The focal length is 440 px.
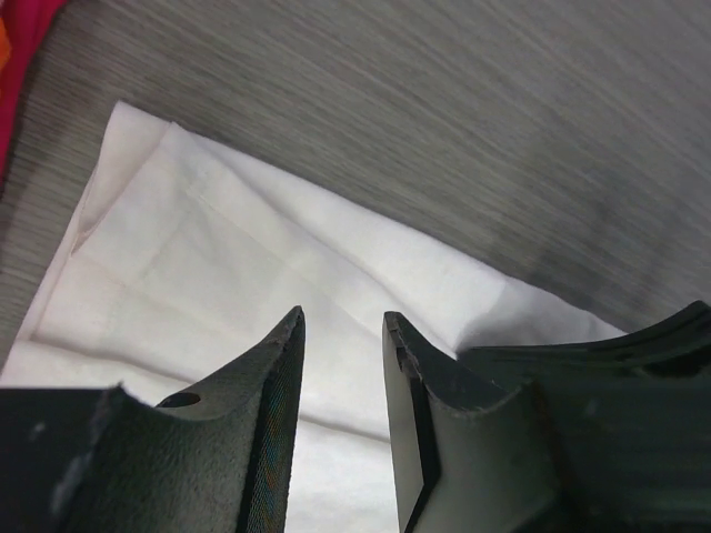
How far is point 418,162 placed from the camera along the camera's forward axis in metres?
0.231

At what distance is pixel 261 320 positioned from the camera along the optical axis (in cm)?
21.1

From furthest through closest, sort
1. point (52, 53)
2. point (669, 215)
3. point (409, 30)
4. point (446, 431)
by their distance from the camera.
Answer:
point (669, 215)
point (409, 30)
point (52, 53)
point (446, 431)

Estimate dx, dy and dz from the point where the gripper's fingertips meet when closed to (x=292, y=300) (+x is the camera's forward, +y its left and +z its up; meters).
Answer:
(0.066, 0.028, 0.003)

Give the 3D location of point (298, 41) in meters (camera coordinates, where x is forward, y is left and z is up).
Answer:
(0.206, 0.028, 0.108)

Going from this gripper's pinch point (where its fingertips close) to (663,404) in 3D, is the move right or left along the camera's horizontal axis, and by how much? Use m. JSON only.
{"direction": "right", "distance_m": 0.028}

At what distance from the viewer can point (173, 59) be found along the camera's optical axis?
0.190 metres

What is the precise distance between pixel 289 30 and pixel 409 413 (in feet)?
0.618

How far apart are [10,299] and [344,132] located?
0.165 m

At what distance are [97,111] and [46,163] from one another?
0.099 feet

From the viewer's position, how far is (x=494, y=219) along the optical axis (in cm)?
25.0

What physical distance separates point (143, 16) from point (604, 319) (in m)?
0.308

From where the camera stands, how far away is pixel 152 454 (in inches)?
1.53

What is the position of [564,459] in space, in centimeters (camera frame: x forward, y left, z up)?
(3.4, -1.6, -1.5)

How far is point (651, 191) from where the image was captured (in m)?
0.285

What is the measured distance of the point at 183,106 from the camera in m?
0.193

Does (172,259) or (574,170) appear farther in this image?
(574,170)

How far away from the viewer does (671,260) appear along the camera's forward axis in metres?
0.298

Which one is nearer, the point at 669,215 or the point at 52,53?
the point at 52,53

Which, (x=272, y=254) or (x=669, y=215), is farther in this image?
(x=669, y=215)

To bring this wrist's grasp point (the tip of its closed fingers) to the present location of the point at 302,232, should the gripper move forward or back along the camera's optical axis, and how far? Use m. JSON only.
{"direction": "forward", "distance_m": 0.064}

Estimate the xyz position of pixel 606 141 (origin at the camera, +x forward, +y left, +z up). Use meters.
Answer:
(0.269, -0.155, 0.079)

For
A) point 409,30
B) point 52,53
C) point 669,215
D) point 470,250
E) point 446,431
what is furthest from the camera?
point 669,215

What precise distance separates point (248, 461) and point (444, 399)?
0.033 meters

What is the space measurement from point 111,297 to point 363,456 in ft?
0.492

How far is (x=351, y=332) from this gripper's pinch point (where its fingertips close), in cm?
7.9

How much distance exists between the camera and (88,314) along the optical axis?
7.39 inches
